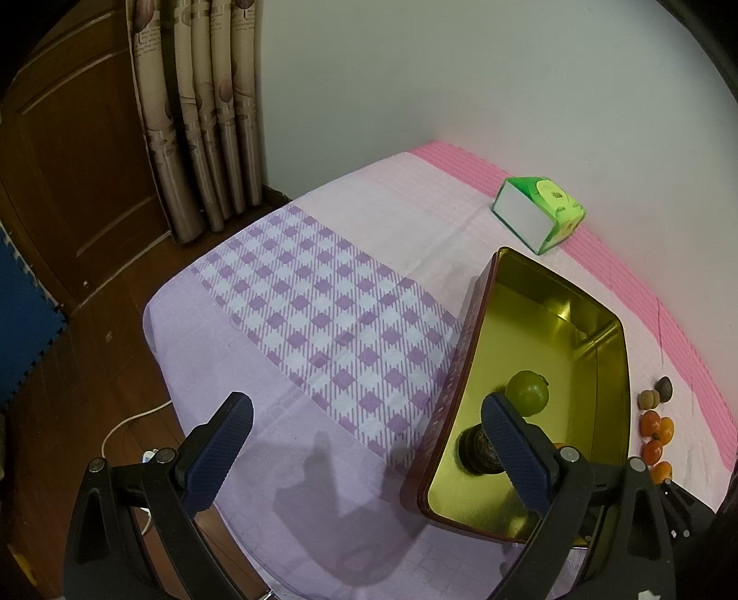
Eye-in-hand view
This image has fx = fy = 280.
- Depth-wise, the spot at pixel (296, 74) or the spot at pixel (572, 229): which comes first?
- the spot at pixel (572, 229)
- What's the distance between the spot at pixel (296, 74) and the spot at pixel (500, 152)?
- 60.6cm
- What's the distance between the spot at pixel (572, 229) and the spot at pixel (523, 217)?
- 11.2cm
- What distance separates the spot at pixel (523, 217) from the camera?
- 31.9cm
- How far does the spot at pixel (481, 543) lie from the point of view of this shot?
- 14.3cm
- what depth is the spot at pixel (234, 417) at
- 8.7cm
